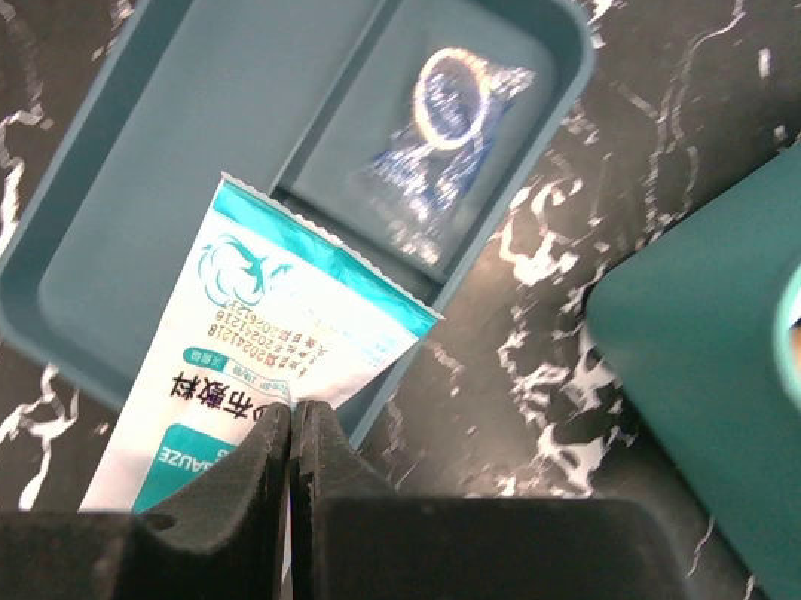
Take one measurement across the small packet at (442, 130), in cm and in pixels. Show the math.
True size ~ 7.3 cm
Opposite edges: (390, 231), (480, 57)
Size in pixels = sqrt((480 - 390)**2 + (231 - 57)**2) = 196 px
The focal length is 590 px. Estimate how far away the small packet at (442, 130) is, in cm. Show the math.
Depth = focal length * true size / size in pixels = 590 * 7.3 / 196 = 22.0 cm
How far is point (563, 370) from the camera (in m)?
0.24
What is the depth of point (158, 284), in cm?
24.8
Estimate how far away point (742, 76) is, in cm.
22.8
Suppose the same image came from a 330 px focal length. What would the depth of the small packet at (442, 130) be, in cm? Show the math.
Depth = focal length * true size / size in pixels = 330 * 7.3 / 196 = 12.3 cm
